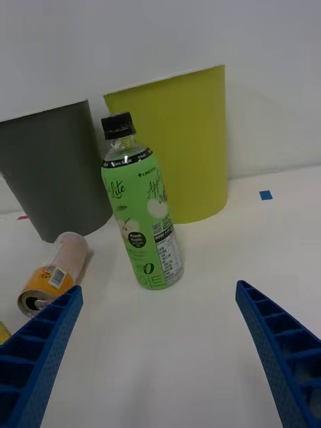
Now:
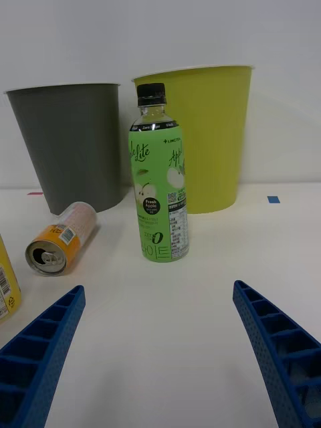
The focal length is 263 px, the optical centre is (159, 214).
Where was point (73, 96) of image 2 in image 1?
[41, 125]
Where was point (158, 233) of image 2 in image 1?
[149, 264]
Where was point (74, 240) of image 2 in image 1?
[65, 280]
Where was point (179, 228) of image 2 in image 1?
[169, 255]
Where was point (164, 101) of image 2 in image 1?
[133, 131]
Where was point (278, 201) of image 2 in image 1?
[270, 197]
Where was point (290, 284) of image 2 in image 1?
[290, 302]
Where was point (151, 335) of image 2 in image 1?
[153, 382]
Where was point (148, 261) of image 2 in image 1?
[144, 289]
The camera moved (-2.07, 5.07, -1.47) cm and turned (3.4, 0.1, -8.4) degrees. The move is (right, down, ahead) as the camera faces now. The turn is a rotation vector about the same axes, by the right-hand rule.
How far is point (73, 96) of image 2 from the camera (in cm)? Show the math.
In image 1: (41, 125)
Lens distortion: small
With the camera's turn undone = (41, 125) rotated by (-3.4, -0.1, 8.4) degrees = (56, 126)
Shift in y = 126 - 96 = 30 px
Pixels from centre = 126 - 214 = -88 px
Depth = (focal length · move down - pixels from centre · move ahead) / shift = (263 · 5.07 - (-88) · (-1.47)) / 30 = (1333.41 - 129.36) / 30 = 1204.05 / 30 = 40.1 cm
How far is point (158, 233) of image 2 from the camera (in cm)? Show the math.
In image 1: (149, 264)
Lens distortion: small
With the camera's turn undone = (149, 264) rotated by (-3.4, -0.1, 8.4) degrees = (140, 278)
Shift in y = 278 - 233 = 45 px
Pixels from centre = 278 - 214 = 64 px
Depth = (focal length · move down - pixels from centre · move ahead) / shift = (263 · 5.07 - 64 · (-1.47)) / 45 = (1333.41 - (-94.08)) / 45 = 1427.49 / 45 = 31.7 cm
